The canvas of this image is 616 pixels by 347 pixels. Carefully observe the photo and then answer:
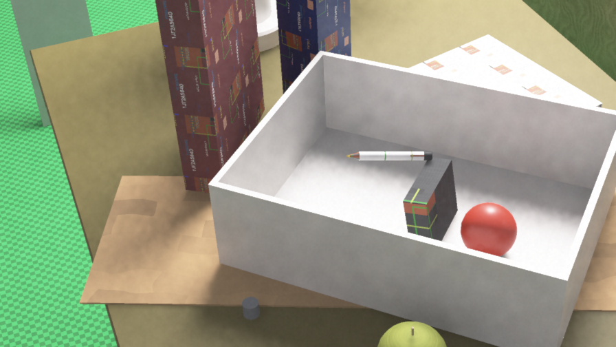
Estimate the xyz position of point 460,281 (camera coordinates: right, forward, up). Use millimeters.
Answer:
(158, 1036, -111)

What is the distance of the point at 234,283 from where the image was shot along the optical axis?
1.164m

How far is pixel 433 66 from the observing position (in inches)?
58.66

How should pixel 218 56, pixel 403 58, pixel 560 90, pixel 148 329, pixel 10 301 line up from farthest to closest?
pixel 10 301, pixel 403 58, pixel 560 90, pixel 218 56, pixel 148 329

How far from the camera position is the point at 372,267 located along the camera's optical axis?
108.2 cm

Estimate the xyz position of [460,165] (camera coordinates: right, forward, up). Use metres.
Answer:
(0.198, 1.309, 0.010)

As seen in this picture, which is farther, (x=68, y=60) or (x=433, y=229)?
(x=68, y=60)

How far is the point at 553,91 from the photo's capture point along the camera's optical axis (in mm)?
1424

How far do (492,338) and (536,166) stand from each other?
11.58 inches

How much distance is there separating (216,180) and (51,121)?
1.399 feet

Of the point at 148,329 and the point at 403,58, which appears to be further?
the point at 403,58

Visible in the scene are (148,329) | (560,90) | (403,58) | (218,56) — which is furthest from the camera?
(403,58)

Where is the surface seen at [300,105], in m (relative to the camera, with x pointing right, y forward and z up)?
(-0.010, 1.287, 0.087)

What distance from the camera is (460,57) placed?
1506mm

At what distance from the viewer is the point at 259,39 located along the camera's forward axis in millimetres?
1545

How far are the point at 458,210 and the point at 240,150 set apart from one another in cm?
28.4

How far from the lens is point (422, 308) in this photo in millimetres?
1086

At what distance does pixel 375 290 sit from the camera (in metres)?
1.102

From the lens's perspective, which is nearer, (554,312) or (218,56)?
(554,312)

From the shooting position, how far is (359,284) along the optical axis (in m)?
1.107

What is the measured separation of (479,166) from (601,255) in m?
0.207

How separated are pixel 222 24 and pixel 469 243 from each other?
0.391 m

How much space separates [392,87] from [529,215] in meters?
0.241
